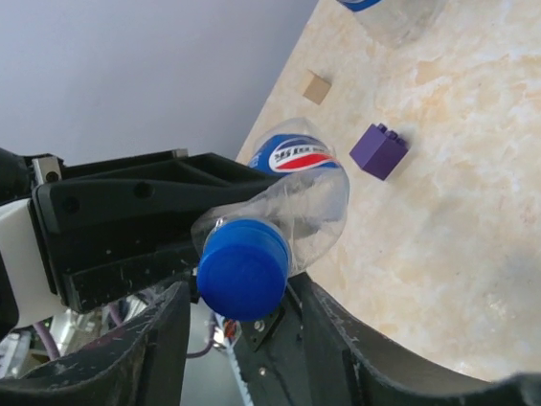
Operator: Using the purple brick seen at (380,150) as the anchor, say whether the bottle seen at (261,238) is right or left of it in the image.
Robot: left
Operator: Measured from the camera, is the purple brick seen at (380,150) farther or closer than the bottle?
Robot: farther
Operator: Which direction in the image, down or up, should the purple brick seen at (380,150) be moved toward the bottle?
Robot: down
